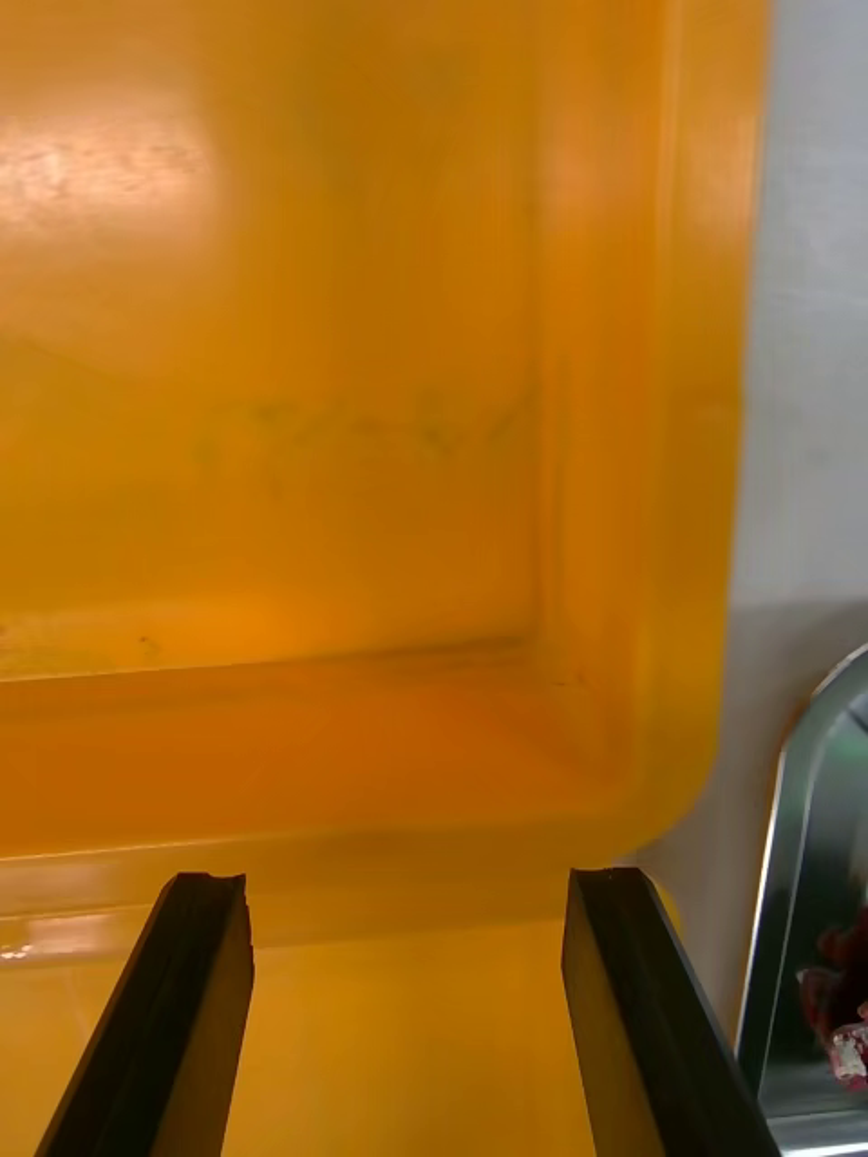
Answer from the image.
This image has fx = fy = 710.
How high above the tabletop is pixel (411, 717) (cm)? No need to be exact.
about 3 centimeters

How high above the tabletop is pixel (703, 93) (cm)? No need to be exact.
about 7 centimeters

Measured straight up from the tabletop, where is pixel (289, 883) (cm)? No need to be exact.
about 7 centimeters

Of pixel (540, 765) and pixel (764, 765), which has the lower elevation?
pixel (764, 765)

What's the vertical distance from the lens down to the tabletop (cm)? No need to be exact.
about 18 centimeters

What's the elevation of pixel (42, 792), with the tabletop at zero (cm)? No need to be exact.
about 5 centimeters

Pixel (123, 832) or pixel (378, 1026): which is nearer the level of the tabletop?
pixel (378, 1026)

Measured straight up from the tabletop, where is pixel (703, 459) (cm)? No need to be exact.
about 7 centimeters

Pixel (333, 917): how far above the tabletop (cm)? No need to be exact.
about 7 centimeters

